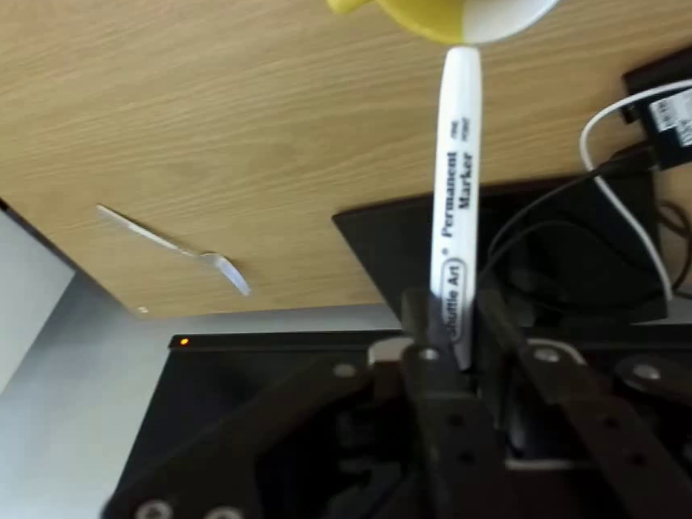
the white marker @ 455,183 or the mug @ 426,0 nearer to camera
The white marker.
Of the spot at 71,286 and the spot at 119,296, which lies nearer to the camera?
The spot at 119,296.
What's nearer the camera in this picture, the spot at 147,102 or the spot at 280,427?
The spot at 280,427.
